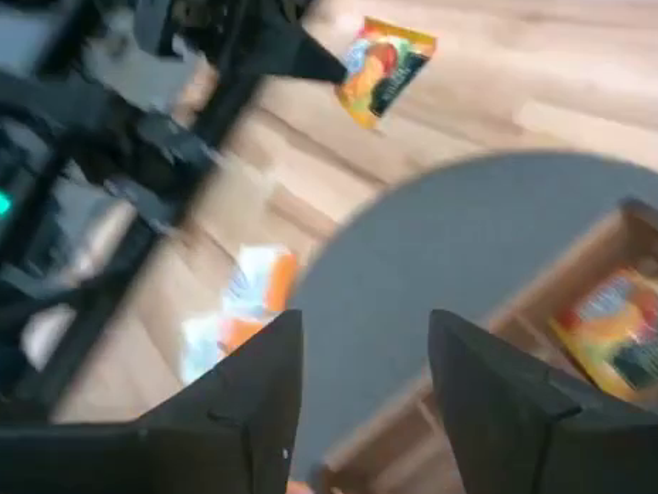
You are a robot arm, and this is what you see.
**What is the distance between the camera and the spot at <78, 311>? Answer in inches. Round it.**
24 in.

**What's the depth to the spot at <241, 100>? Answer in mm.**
571 mm.

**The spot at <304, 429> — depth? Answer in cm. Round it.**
37 cm.

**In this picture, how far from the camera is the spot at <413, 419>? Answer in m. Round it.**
0.29 m.

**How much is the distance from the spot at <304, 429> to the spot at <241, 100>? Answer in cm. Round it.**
40 cm.

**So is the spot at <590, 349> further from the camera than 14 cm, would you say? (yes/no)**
Yes.

